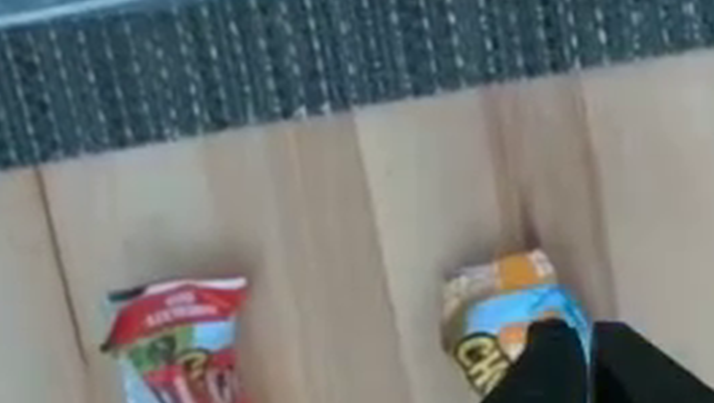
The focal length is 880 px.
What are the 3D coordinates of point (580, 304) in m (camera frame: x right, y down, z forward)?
(0.058, 0.026, 0.221)

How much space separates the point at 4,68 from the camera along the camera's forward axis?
0.260 m

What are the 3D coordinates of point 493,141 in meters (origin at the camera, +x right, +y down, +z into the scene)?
(0.035, -0.015, 0.220)

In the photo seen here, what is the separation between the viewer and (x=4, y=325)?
0.277 m

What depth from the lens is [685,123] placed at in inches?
8.03

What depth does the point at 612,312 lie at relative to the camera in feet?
0.716

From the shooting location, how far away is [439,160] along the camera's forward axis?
0.226 metres

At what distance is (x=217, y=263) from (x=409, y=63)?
0.254 ft

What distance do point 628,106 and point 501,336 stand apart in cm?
6.4

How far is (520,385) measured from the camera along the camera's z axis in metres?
0.084

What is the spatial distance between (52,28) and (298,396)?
0.390ft

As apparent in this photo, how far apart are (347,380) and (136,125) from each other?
0.089m

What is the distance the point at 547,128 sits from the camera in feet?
0.706

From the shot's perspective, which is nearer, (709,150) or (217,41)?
(709,150)

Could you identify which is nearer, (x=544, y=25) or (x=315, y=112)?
(x=544, y=25)

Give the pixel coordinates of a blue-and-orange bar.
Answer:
[512, 315]

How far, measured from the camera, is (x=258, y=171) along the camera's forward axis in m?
0.242
